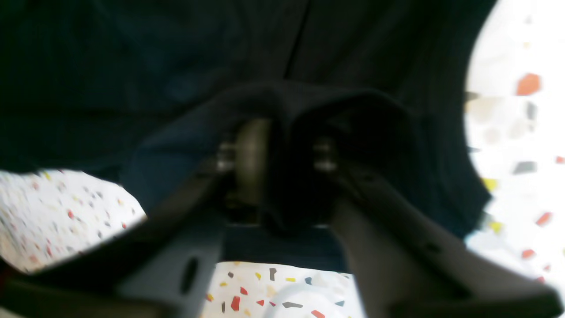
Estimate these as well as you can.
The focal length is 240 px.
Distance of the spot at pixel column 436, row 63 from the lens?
11.9cm

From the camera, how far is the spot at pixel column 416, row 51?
12.1cm

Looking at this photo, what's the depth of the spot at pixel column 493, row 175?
13.9cm

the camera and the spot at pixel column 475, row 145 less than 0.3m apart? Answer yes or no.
yes

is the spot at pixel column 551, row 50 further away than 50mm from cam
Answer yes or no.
yes

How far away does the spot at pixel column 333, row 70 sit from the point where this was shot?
13.7cm

